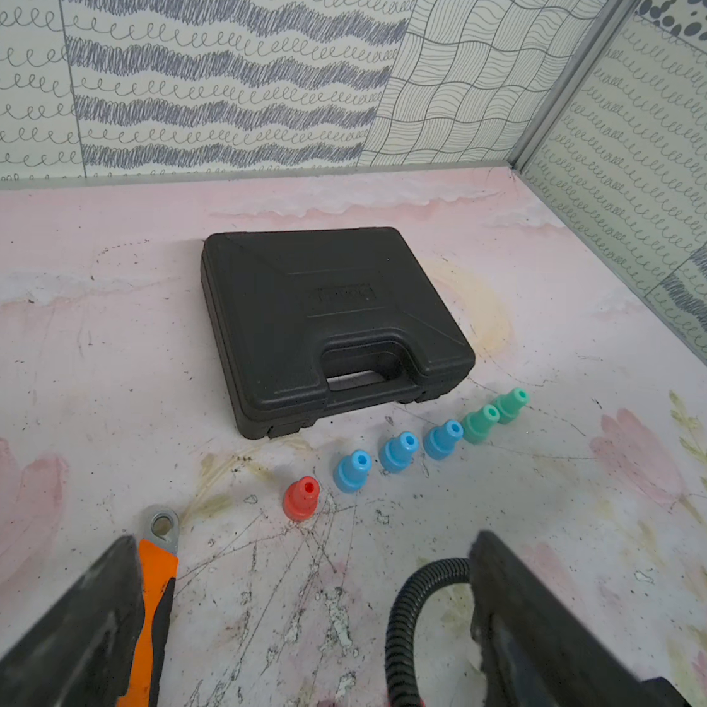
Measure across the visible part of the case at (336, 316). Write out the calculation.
Actual size ≈ 18.3 cm
Edge pixels: (316, 230), (359, 408)
Size in pixels = sqrt((359 - 316)^2 + (408 - 230)^2) = 183 px
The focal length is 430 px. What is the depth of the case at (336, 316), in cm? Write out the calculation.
Depth = focal length * actual size / size in pixels = 430 * 18.3 / 183 = 43.0 cm
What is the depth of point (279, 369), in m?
0.341
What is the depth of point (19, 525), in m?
0.291
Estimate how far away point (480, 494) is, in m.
0.393
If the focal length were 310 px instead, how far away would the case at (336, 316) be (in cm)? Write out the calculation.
Depth = focal length * actual size / size in pixels = 310 * 18.3 / 183 = 31.0 cm
